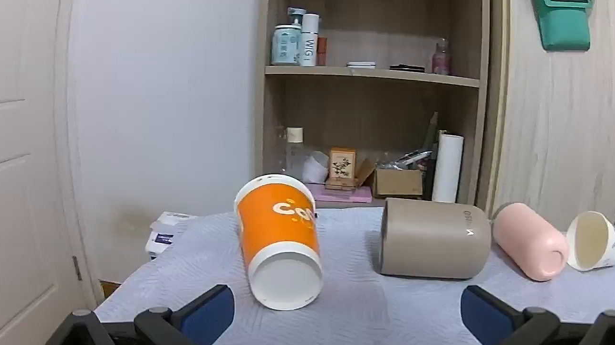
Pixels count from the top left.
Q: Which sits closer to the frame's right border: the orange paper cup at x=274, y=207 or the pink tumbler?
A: The pink tumbler.
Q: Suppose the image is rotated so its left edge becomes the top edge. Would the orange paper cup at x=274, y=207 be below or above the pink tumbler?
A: Above.
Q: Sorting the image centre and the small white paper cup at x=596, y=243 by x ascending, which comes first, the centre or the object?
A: The centre.
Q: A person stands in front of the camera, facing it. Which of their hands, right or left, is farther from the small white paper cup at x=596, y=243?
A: Right.
